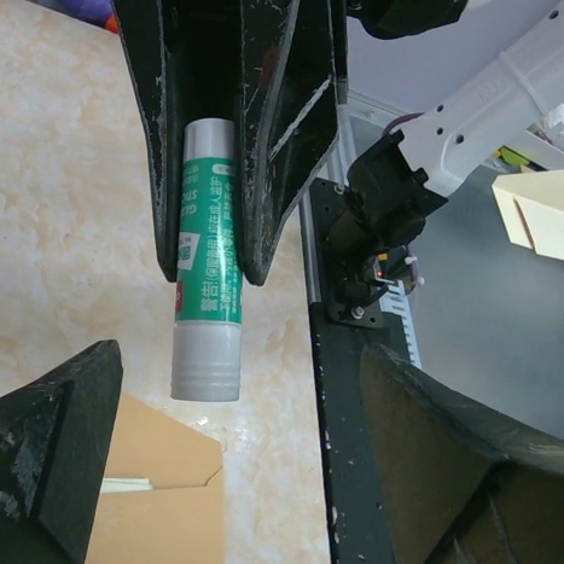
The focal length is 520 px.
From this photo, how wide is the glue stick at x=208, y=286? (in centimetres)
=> About 1.7 centimetres
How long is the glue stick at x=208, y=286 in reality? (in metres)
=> About 0.080 metres
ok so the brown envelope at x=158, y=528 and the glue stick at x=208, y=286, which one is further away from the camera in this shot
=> The brown envelope
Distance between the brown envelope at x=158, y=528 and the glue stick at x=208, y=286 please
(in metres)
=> About 0.296 metres
